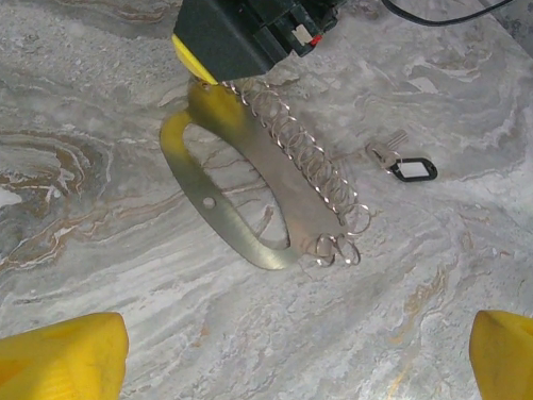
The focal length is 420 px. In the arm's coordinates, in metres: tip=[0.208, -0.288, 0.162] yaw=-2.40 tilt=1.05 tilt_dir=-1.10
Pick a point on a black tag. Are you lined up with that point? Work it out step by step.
Black tag: at (414, 171)
Where the gripper would land if lowered vertically: (174, 388)
Gap right in the picture: about 0.172 m
Gap up in the picture: about 0.167 m
Picture right, in the arm's axes = (cos(yaw), sin(yaw)) = (cos(-2.40), sin(-2.40)) = (-0.737, -0.675)
Picture up, in the arm's axes = (-sin(yaw), cos(yaw)) = (0.675, -0.737)
Move = gap right * picture right + gap up * picture up = 0.172 * (-0.737, -0.675) + 0.167 * (0.675, -0.737) = (-0.014, -0.239) m
Target = tip + move = (0.208, -0.288) + (-0.014, -0.239) = (0.194, -0.527) m
Distance to move = sqrt((-0.014)^2 + (-0.239)^2) = 0.239 m
Lined up (within 0.02 m)? 0.239 >= 0.02, so no
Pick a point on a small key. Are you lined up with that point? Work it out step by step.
Small key: at (385, 150)
Where the gripper would land if lowered vertically: (174, 388)
Gap right in the picture: about 0.146 m
Gap up in the picture: about 0.181 m
Picture right, in the arm's axes = (cos(yaw), sin(yaw)) = (cos(-2.40), sin(-2.40)) = (-0.737, -0.675)
Picture up, in the arm's axes = (-sin(yaw), cos(yaw)) = (0.675, -0.737)
Move = gap right * picture right + gap up * picture up = 0.146 * (-0.737, -0.675) + 0.181 * (0.675, -0.737) = (0.015, -0.232) m
Target = tip + move = (0.208, -0.288) + (0.015, -0.232) = (0.223, -0.520) m
Distance to move = sqrt(0.015^2 + (-0.232)^2) = 0.232 m
Lined up (within 0.02 m)? 0.232 >= 0.02, so no
